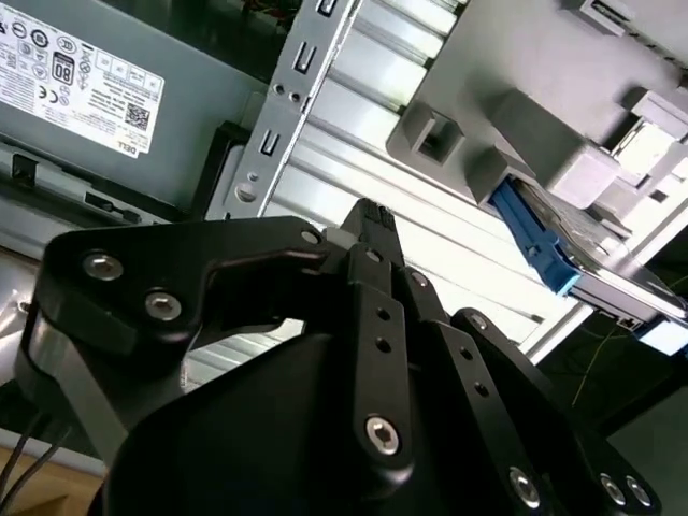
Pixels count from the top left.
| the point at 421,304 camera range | 11.5 centimeters |
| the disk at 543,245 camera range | 24.7 centimeters |
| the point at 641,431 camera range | 158.0 centimeters |
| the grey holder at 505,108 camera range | 31.7 centimeters |
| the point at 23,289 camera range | 42.2 centimeters |
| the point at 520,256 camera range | 40.3 centimeters |
